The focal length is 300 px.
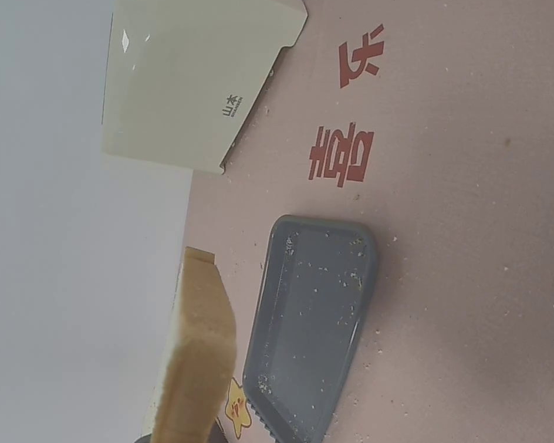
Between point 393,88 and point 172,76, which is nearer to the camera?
point 393,88

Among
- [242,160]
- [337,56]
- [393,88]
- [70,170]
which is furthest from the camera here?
[70,170]

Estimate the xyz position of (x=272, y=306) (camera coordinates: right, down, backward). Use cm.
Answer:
(-0.2, 6.9, -24.8)

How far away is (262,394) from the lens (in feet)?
0.764

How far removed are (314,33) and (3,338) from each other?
0.670 m

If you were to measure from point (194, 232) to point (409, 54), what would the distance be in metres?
0.395

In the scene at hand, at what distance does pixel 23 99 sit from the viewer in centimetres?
37.5

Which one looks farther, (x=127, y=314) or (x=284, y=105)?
(x=127, y=314)

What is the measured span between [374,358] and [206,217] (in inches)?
12.95

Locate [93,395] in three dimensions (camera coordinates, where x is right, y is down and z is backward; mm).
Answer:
(-373, 368, -492)

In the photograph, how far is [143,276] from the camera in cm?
51.5

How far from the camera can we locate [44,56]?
0.382 metres

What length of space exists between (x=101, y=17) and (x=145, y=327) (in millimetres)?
577

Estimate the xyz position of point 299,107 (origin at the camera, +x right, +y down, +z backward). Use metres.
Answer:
(0.022, -0.096, -0.265)

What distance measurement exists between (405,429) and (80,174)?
0.527 meters

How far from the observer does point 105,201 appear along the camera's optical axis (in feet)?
1.524

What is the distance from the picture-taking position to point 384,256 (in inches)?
6.76

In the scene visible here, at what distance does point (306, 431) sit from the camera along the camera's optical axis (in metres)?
0.182

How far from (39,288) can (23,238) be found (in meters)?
0.098

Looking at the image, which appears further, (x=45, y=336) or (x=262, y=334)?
(x=45, y=336)

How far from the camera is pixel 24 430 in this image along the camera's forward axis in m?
0.416

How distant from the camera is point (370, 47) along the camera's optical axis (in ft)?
0.653

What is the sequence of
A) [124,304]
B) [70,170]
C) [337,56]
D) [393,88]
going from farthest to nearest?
[124,304] → [70,170] → [337,56] → [393,88]
